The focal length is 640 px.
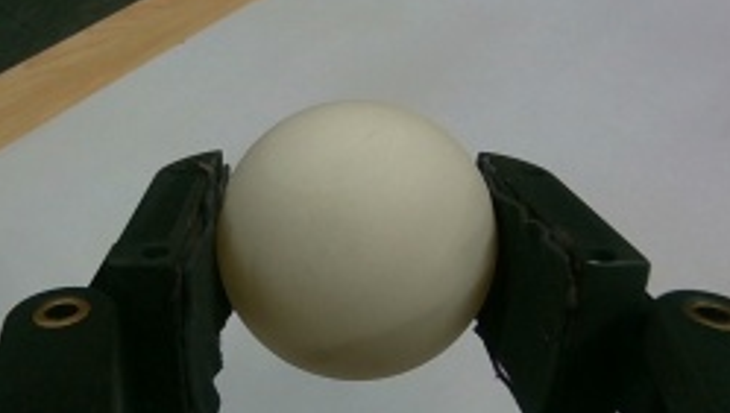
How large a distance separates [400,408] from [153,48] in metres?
0.323

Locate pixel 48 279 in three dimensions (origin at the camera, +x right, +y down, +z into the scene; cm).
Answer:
(-15.7, 3.7, 30.0)

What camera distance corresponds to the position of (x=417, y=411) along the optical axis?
0.272m

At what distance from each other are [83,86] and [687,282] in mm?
386

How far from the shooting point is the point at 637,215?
34.6cm

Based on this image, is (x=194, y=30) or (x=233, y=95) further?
(x=194, y=30)

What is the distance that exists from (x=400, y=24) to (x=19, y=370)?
1.372 ft

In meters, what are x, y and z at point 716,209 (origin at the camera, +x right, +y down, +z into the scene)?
(0.180, 0.001, 0.352)

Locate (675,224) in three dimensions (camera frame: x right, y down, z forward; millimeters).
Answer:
(156, 8, 344)

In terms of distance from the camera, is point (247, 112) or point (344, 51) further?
point (344, 51)

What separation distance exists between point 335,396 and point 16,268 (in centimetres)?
17.3

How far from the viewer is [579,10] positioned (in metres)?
0.465

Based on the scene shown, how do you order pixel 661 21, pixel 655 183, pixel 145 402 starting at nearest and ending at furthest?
pixel 145 402 → pixel 655 183 → pixel 661 21

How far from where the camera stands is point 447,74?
0.413m

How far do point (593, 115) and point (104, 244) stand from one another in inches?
11.42

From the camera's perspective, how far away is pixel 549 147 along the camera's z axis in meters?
0.376

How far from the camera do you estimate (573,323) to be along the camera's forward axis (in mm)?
75

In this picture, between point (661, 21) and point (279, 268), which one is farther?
point (661, 21)

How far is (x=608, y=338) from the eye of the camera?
0.076m

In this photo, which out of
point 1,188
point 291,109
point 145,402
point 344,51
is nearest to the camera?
point 145,402

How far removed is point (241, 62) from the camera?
413 millimetres

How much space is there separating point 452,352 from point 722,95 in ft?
0.827

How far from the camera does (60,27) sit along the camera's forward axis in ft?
4.766
